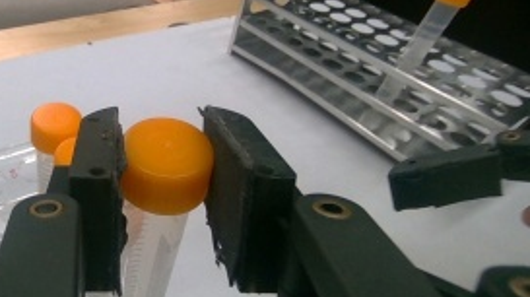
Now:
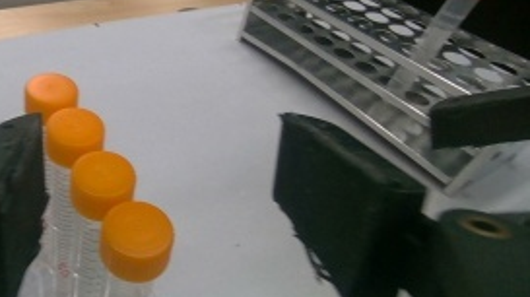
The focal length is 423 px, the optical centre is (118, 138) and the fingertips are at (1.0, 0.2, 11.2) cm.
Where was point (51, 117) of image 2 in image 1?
[58, 146]
